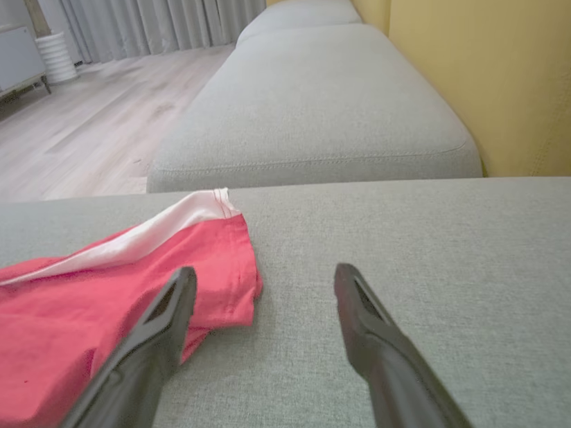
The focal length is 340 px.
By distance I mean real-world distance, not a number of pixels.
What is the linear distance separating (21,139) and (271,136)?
1.969 m

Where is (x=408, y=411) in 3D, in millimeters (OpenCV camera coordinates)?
(24, 39, 65)

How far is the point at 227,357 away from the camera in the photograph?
0.214 meters

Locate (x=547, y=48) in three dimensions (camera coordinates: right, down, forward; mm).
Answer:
(320, -202, 450)

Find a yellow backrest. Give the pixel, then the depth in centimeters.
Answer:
[544,69], 46.0 centimeters

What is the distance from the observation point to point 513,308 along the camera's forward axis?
0.233 m

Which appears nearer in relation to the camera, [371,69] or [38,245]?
[38,245]

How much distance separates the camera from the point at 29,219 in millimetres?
409

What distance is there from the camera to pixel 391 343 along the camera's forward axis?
7.9cm

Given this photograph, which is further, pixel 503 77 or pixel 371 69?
pixel 371 69

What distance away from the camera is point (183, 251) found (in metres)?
0.265

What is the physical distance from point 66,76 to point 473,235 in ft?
11.701

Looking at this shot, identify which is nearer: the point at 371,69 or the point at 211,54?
the point at 371,69

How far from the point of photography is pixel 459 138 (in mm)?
562

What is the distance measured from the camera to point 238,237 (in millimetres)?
281

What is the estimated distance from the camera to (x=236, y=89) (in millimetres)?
788

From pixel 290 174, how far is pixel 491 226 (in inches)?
12.07

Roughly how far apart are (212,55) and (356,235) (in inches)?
125.68
